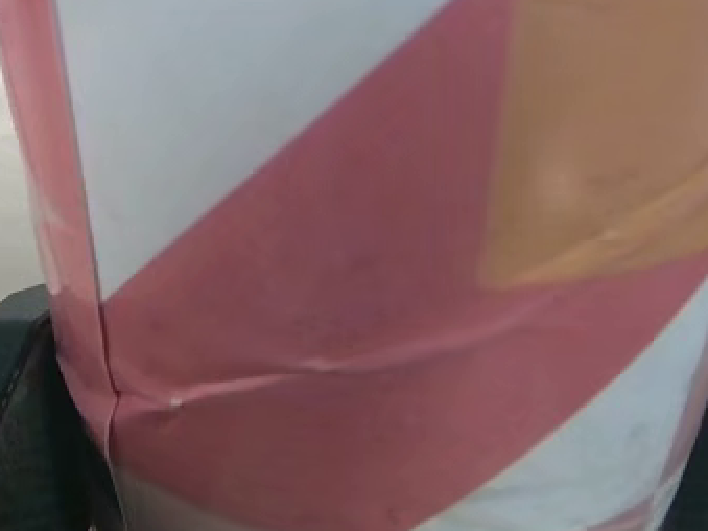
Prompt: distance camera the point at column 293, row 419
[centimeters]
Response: 5.6 centimeters

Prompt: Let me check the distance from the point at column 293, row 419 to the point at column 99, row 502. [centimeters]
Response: 2.5 centimeters

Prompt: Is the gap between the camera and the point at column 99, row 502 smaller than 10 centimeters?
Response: Yes

